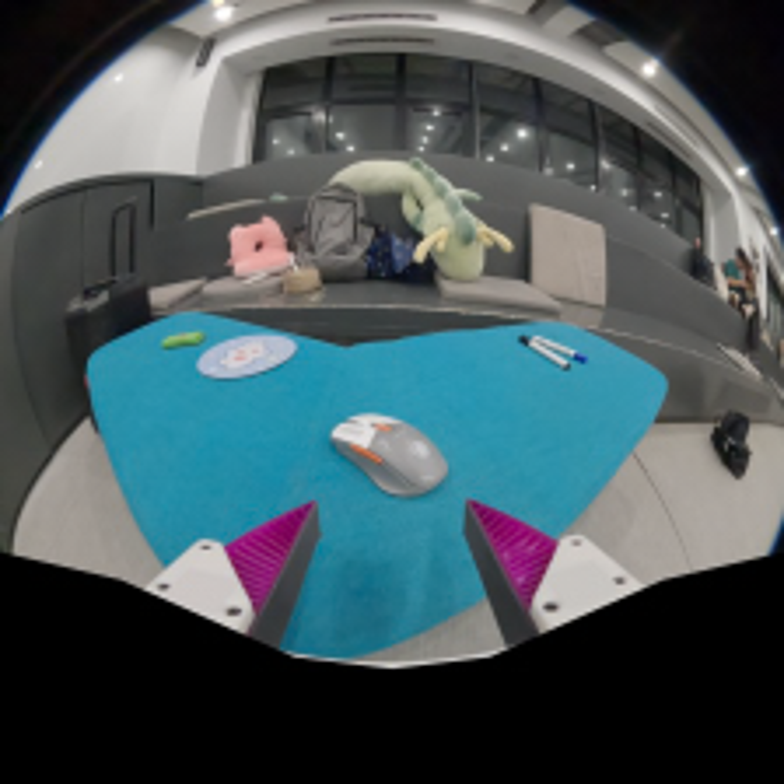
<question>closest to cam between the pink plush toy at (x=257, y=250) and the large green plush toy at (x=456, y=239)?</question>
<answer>the large green plush toy</answer>
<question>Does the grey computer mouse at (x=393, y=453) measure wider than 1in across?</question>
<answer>yep</answer>
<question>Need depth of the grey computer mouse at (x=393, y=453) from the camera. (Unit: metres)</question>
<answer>0.271m</answer>
